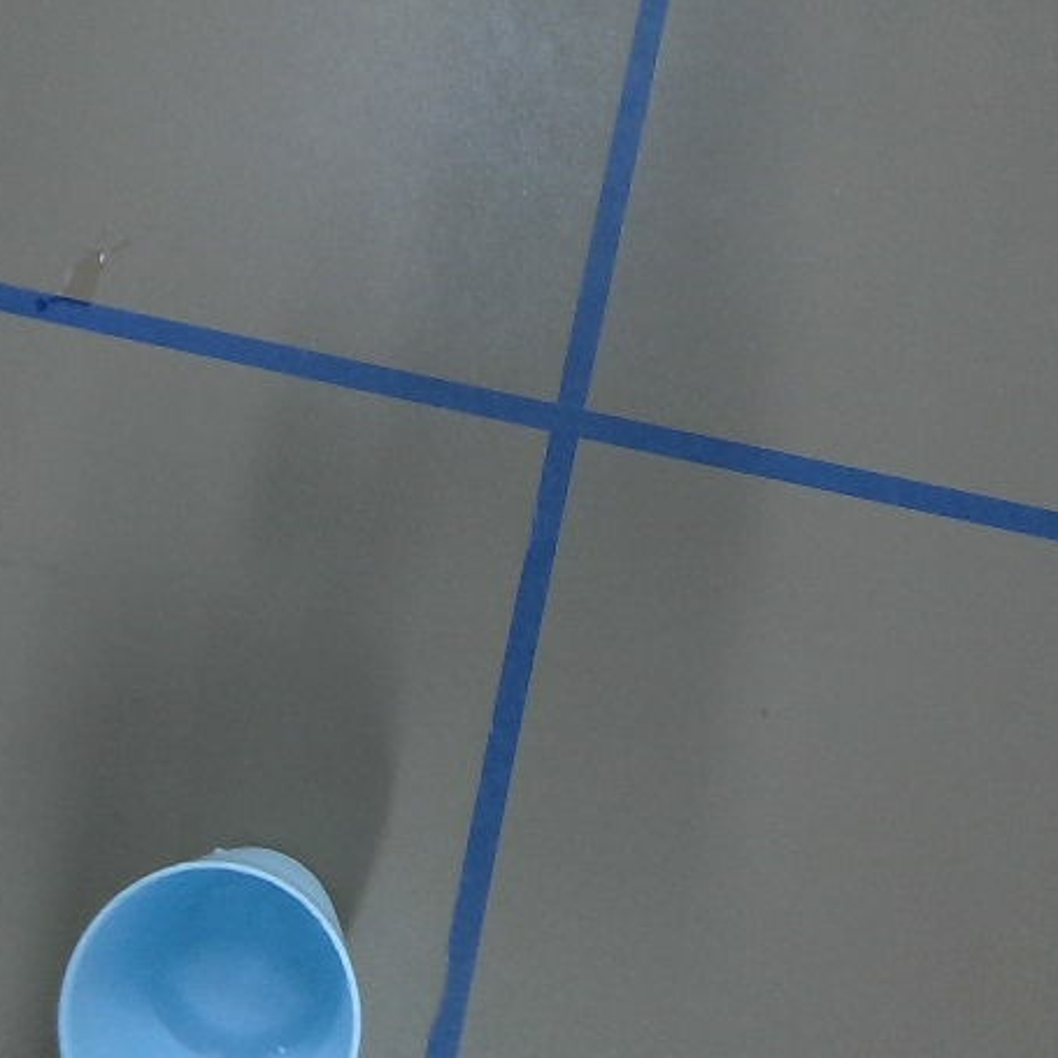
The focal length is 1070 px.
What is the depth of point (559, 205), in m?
0.39
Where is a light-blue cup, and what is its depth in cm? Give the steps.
Pixel: (217, 959)
Edge pixels: (75, 953), (345, 953)
Apparent size = 345 - 75 = 270 px
True size: about 8.6 cm
Distance = focal length * true size / apparent size = 1070 * 8.6 / 270 = 34.1 cm
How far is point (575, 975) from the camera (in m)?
0.34
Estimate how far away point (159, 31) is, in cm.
41.7
